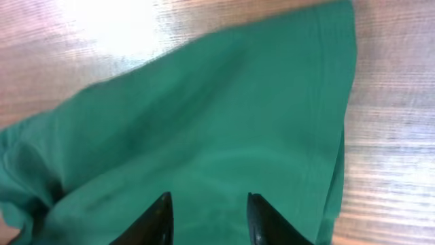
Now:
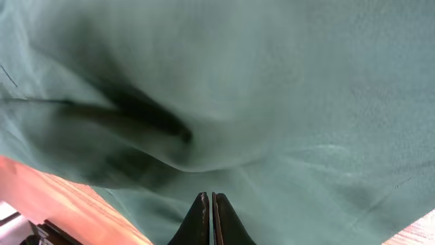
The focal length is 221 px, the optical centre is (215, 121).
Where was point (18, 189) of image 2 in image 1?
out of view
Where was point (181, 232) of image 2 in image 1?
on the gripper
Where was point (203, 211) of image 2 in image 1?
on the gripper
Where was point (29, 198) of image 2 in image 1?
out of view
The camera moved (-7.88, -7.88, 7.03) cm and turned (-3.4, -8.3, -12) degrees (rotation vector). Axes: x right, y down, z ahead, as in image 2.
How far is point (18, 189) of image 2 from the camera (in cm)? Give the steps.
Match in image 1: out of view, so can't triangulate
Estimated depth ≈ 47.2 cm
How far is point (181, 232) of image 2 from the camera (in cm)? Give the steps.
Match in image 1: it moves with the camera, so can't triangulate
Estimated depth ≈ 6.1 cm
